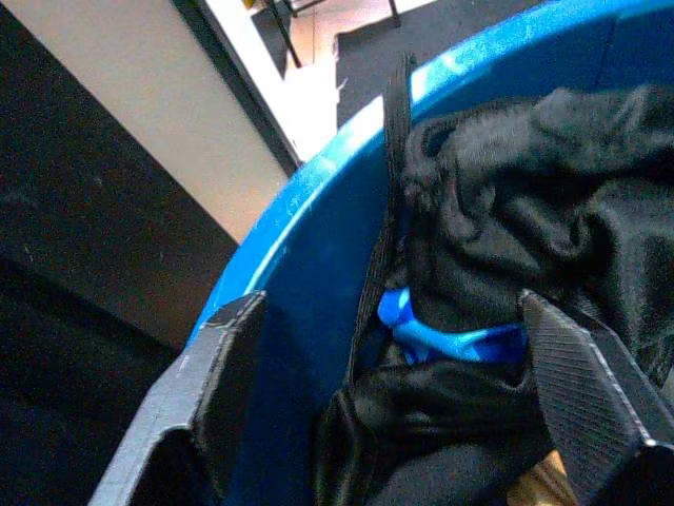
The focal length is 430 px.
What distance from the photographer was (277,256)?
13.5 cm

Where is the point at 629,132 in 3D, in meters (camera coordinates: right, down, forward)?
(0.076, -0.032, 0.113)

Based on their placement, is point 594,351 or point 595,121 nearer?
point 594,351

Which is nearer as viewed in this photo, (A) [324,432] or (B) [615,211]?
(B) [615,211]

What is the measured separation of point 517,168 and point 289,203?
0.075 meters

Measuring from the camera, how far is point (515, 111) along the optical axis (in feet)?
0.407

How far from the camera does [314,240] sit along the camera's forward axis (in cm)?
15.3

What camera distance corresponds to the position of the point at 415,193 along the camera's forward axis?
0.418 feet

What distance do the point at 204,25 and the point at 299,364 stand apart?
823mm

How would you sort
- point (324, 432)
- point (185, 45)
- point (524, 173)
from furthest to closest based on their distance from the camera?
point (185, 45) > point (324, 432) > point (524, 173)

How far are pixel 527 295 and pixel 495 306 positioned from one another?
15mm

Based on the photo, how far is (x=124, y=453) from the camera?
0.065 meters

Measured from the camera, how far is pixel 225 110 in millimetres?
875

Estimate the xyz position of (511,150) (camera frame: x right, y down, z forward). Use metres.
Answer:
(0.045, -0.027, 0.114)

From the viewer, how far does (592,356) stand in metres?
0.080

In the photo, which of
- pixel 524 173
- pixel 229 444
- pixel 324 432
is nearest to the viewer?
pixel 229 444

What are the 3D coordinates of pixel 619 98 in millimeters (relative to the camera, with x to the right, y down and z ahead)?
(80, -45, 124)

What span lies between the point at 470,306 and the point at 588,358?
46 mm

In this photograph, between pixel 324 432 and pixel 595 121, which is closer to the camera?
pixel 595 121

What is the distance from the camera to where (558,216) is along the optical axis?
11.3 centimetres

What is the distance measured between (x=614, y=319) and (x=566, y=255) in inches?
0.74

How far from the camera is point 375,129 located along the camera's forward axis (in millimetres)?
150

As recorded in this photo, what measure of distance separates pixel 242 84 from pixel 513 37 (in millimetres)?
831
